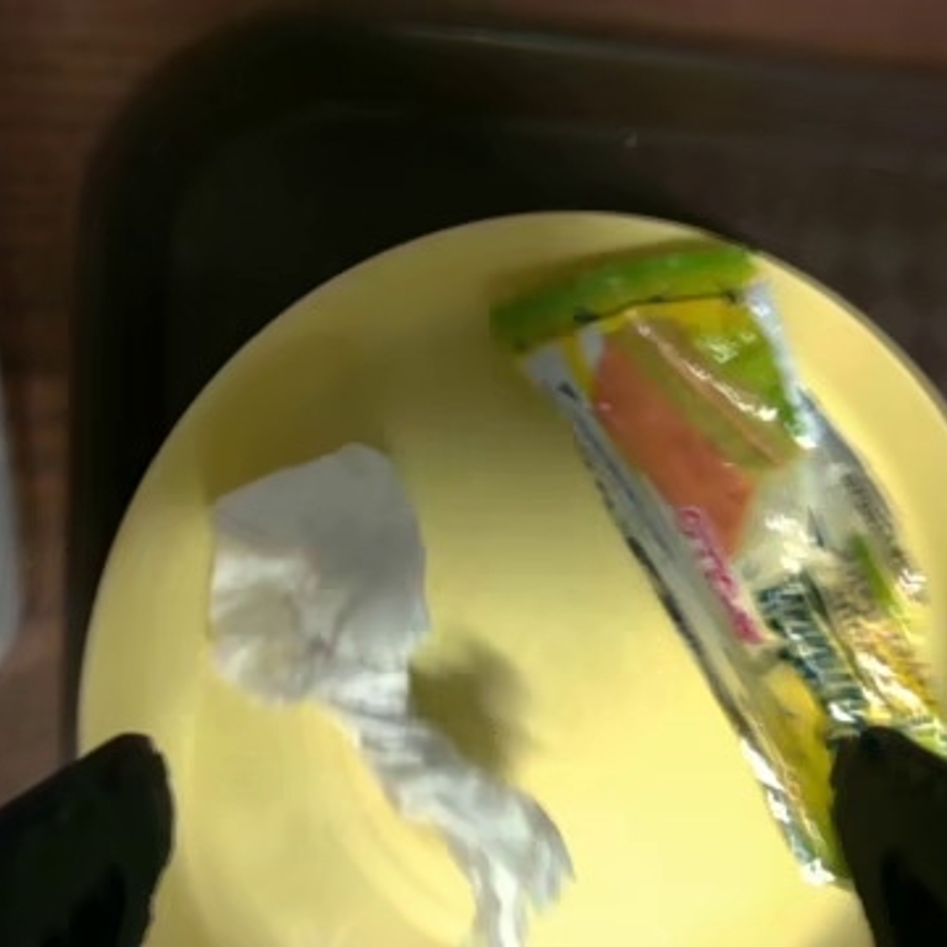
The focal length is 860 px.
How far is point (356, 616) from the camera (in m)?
0.147
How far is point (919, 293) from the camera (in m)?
0.205
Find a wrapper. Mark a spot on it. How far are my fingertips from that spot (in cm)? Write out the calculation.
Where the fingertips would meet: at (486, 777), depth ~ 9.5 cm
Wrapper: at (737, 487), depth ~ 17.7 cm
Ahead = object depth - fingertip depth = 17.7 - 9.5 = 8.2 cm
Right of the fingertips ~ 5.1 cm
Down from the fingertips ~ -3.1 cm
Straight-line distance = sqrt(ahead**2 + right**2 + down**2) = sqrt(8.2**2 + 5.1**2 + (-3.1)**2) = 10.1 cm
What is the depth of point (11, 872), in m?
0.069
